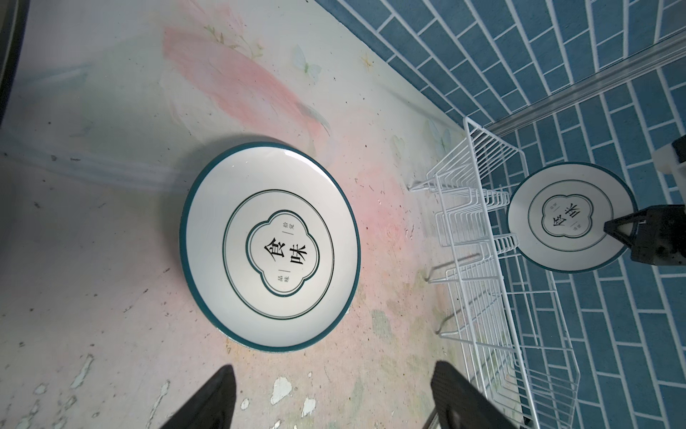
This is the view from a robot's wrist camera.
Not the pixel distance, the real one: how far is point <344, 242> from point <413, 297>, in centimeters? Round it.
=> 16
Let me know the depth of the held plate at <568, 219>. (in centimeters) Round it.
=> 41
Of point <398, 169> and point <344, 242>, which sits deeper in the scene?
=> point <398, 169>
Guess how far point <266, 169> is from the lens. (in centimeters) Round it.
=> 24
